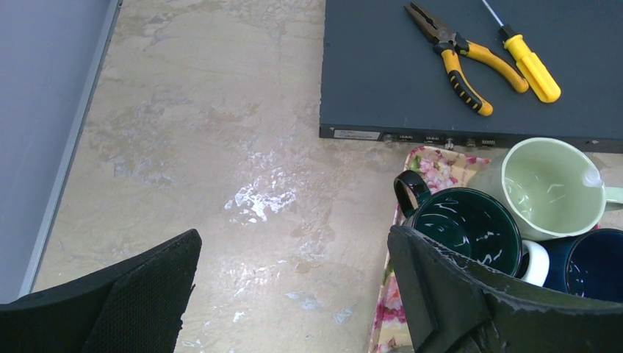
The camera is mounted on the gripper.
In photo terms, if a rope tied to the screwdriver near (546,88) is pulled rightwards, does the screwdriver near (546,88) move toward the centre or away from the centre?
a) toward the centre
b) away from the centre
b
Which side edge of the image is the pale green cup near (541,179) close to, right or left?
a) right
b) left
a
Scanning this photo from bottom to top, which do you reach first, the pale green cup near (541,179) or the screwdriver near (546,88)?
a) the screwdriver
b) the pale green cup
b
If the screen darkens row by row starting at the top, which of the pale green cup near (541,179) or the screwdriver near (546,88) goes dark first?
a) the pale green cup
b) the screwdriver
b
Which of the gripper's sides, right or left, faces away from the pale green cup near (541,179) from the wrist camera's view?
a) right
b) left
b
